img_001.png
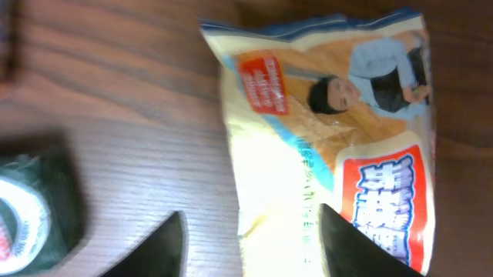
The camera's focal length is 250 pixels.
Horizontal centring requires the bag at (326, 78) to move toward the left.
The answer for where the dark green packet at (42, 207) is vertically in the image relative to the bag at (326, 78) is down.
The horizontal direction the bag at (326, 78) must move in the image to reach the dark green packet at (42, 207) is left.
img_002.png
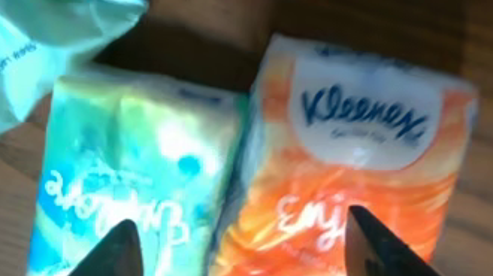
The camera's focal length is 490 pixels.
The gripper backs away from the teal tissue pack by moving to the right.
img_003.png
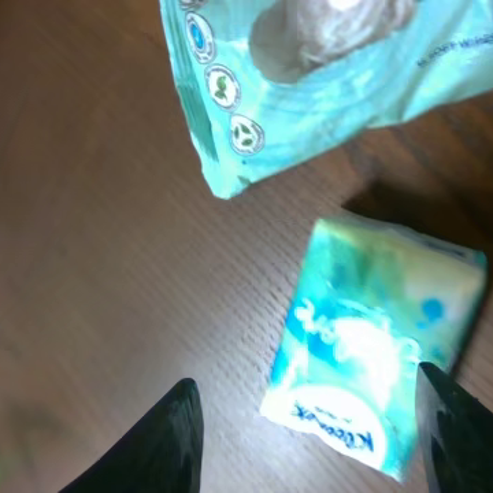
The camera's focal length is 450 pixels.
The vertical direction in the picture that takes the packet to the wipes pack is down.
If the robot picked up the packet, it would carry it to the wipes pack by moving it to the right in the frame.
